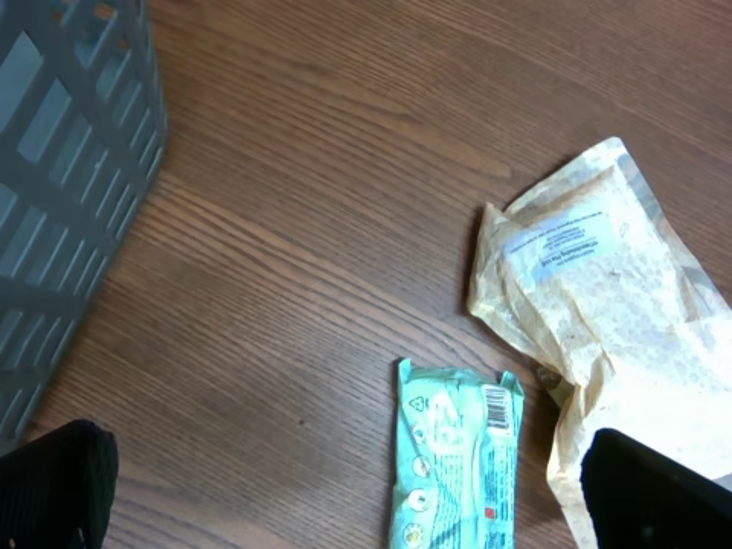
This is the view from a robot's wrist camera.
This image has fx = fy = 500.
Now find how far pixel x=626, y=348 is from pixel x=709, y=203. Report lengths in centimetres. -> 17.1 centimetres
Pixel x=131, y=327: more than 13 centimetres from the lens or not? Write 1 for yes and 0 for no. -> 1
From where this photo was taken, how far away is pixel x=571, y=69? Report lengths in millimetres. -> 383 millimetres
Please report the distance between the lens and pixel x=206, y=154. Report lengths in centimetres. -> 32.7 centimetres
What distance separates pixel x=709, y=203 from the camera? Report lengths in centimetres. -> 38.0 centimetres
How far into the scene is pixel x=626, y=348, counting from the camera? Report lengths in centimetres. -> 28.8 centimetres
